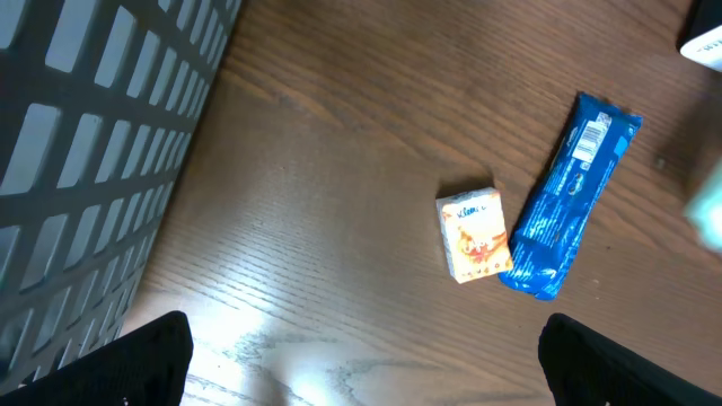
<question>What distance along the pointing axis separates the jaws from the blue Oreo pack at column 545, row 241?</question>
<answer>21.1 centimetres.</answer>
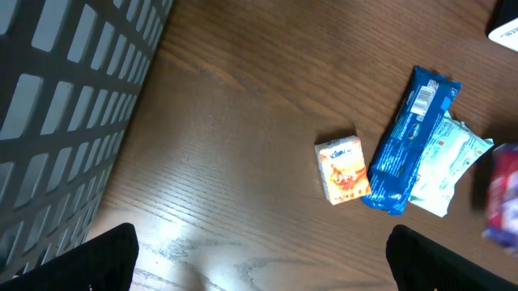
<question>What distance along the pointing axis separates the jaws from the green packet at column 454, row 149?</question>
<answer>22.0 centimetres.</answer>
